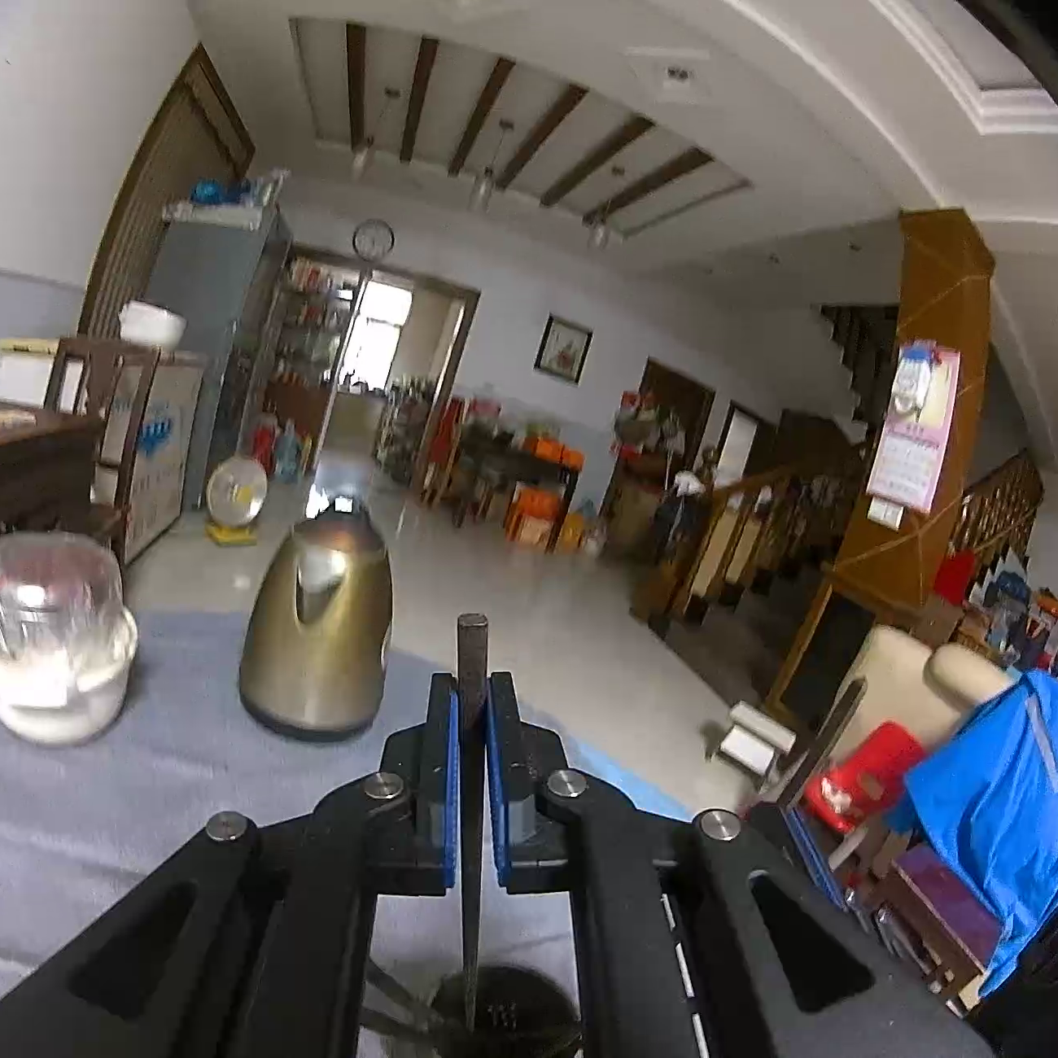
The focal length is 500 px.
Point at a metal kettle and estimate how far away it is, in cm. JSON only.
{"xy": [312, 670], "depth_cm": 43.5}
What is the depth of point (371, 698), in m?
0.48
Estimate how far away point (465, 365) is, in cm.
433.1
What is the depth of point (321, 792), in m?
0.40
